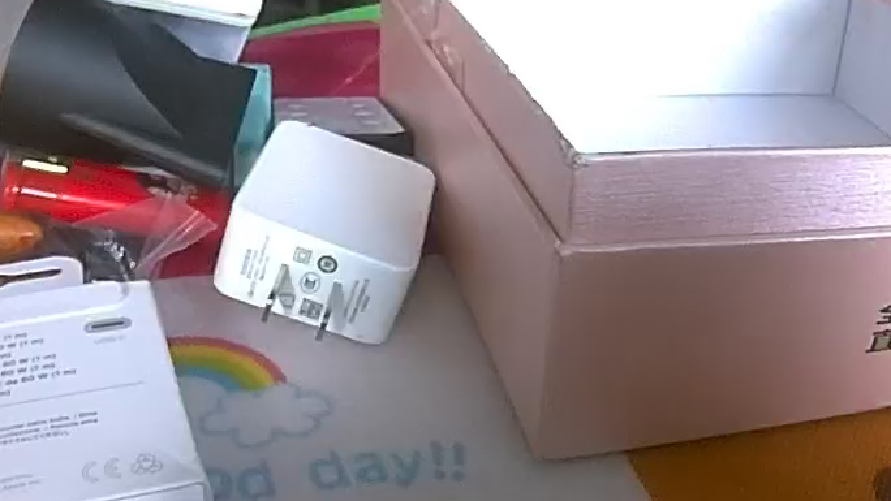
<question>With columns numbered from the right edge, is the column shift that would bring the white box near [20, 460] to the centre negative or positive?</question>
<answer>Negative</answer>
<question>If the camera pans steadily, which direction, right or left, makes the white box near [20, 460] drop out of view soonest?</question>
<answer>Right</answer>
